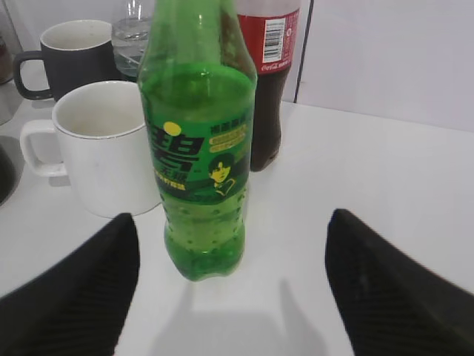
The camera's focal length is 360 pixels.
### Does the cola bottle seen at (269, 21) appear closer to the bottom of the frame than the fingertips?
No

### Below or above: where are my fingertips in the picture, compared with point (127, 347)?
Above

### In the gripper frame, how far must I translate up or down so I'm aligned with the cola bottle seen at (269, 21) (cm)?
Up: 5.8 cm

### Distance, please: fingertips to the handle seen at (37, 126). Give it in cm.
22.9 cm

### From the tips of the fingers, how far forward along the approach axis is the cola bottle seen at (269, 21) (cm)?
17.5 cm

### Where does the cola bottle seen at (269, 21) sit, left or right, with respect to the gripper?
Right

